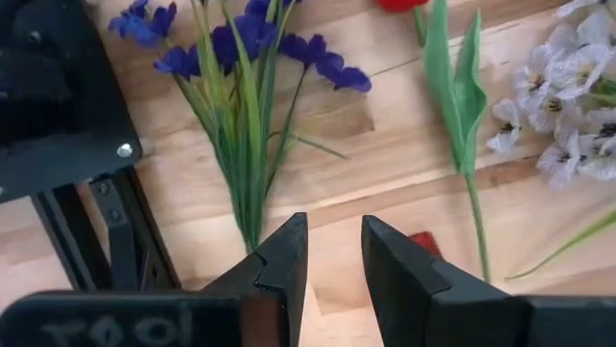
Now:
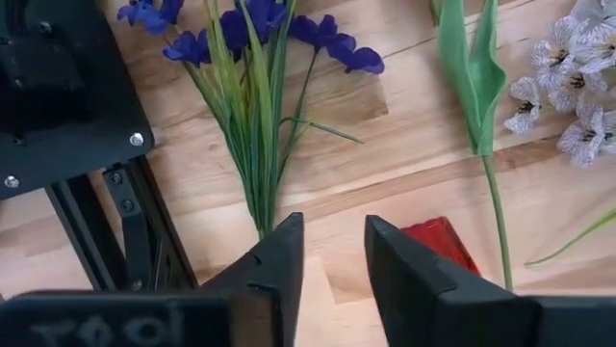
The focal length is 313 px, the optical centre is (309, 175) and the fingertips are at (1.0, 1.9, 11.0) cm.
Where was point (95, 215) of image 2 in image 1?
[81, 224]
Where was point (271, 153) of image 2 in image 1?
[260, 165]
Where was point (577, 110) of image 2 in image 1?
[554, 132]
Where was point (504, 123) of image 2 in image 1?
[487, 142]
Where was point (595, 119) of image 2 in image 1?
[571, 141]
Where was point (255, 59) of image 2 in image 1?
[245, 75]
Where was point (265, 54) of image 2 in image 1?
[254, 70]
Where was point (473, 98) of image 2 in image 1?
[456, 118]
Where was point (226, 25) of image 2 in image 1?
[217, 41]
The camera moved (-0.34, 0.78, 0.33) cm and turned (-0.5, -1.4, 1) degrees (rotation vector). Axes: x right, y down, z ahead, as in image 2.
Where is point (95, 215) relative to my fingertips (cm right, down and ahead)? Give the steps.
In image 1: (81, 224)
Lens distortion: small
Corrected for the turn = (81, 224) rotated by (0.5, 1.4, -1) degrees = (94, 224)
Shift in y = 224 - 215 = 9 px, too small to triangulate
Depth by eye ~ 24.0 cm
Right of the camera ~ -16.7 cm
Down from the camera ~ 3.1 cm
Offset = (right, down, depth) - fingertips = (-16.7, 3.1, 24.0) - (1.0, 1.9, 11.0) = (-17.7, 1.2, 13.0) cm
Between the fingers? no
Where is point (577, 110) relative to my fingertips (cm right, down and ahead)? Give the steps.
In image 1: (554, 132)
Lens distortion: small
Corrected for the turn = (554, 132) rotated by (0.5, 1.4, -1) degrees = (566, 124)
Shift in y = 124 - 110 = 14 px
Pixels from centre = 124 - 175 = -51 px
Depth = (focal length * move down - pixels from centre * move ahead) / shift = (313 * 0.78 - (-51) * 0.33) / 14 = (244.14 - (-16.83)) / 14 = 260.97 / 14 = 18.6 cm
Right of the camera ~ 16.1 cm
Down from the camera ~ -4.0 cm
Offset = (right, down, depth) - fingertips = (16.1, -4.0, 18.6) - (1.0, 1.9, 11.0) = (15.1, -5.9, 7.6) cm
Between the fingers? no
